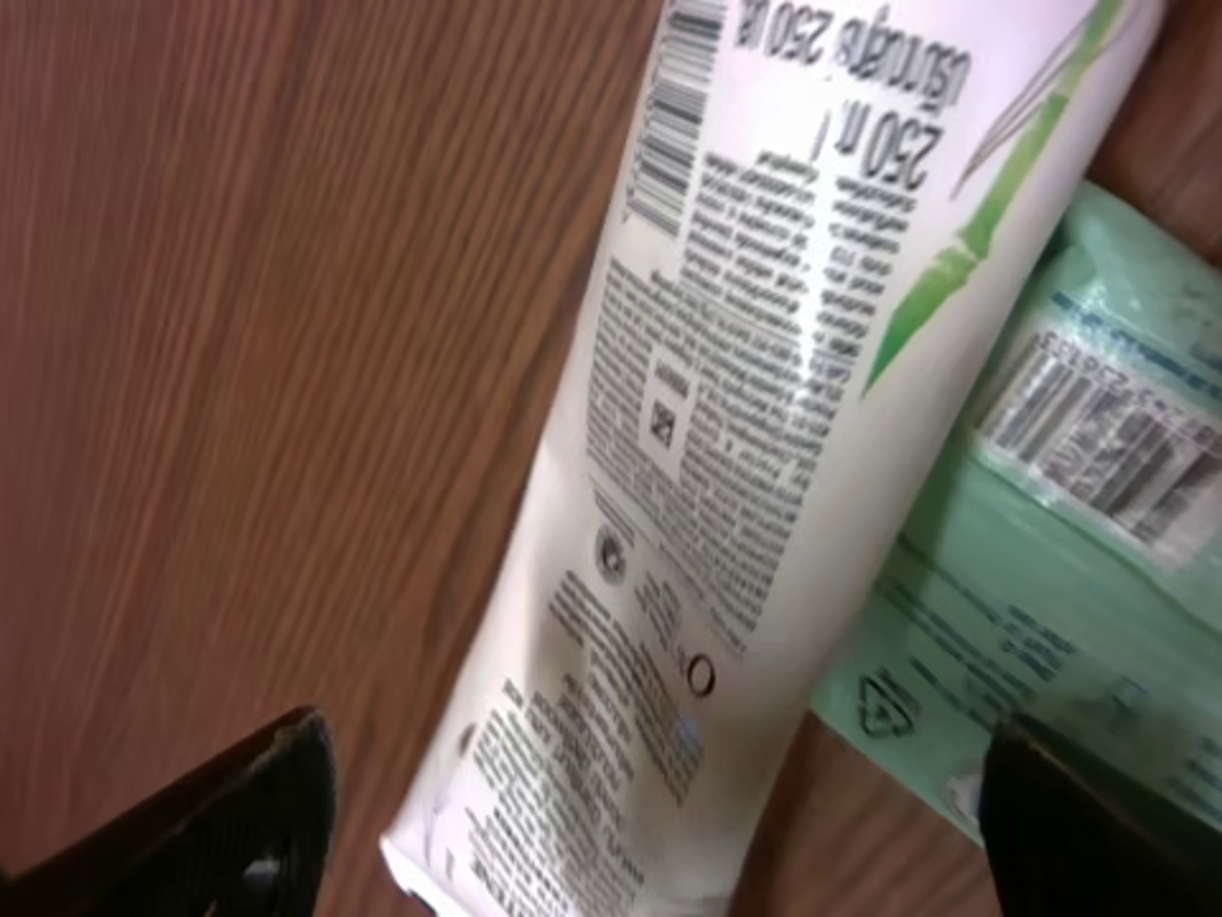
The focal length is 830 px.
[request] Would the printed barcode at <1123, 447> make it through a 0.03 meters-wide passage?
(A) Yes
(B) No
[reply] (A)
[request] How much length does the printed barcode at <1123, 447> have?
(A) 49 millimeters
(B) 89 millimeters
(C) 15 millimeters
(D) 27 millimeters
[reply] (D)
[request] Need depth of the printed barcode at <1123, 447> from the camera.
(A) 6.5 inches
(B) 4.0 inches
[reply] (B)
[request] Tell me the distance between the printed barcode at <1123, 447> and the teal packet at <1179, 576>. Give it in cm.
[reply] 1.7 centimeters.
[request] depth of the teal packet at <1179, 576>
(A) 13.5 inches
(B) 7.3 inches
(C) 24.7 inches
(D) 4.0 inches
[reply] (D)
